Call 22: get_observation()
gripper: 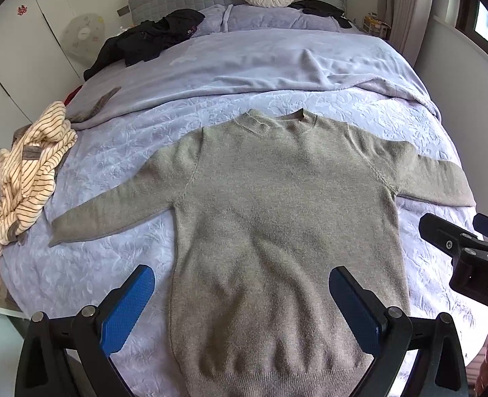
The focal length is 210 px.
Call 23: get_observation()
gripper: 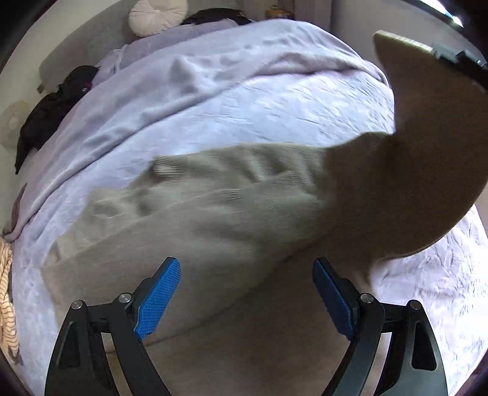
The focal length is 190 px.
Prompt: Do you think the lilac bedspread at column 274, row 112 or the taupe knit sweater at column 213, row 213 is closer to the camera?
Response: taupe knit sweater

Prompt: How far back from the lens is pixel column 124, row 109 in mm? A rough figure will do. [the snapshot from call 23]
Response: 313

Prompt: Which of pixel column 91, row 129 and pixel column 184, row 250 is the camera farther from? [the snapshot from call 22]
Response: pixel column 91, row 129

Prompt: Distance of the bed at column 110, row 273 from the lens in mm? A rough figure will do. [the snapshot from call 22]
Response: 333

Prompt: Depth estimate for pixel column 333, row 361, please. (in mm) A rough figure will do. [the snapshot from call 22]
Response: 197

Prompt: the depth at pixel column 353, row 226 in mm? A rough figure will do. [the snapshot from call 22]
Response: 323

